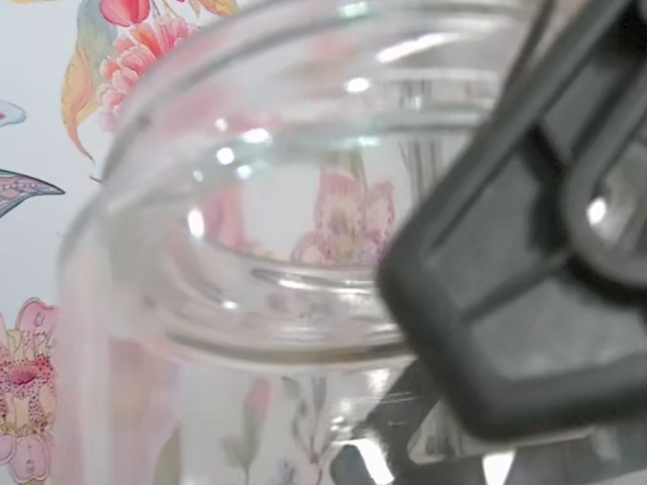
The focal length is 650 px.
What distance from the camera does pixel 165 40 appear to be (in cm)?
62.4

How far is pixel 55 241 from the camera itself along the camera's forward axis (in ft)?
1.869

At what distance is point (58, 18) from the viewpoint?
22.40 inches

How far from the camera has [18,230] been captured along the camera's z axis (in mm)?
553

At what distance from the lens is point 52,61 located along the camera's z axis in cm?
56.7

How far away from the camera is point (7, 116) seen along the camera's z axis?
54.8 centimetres

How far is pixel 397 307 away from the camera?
0.052m
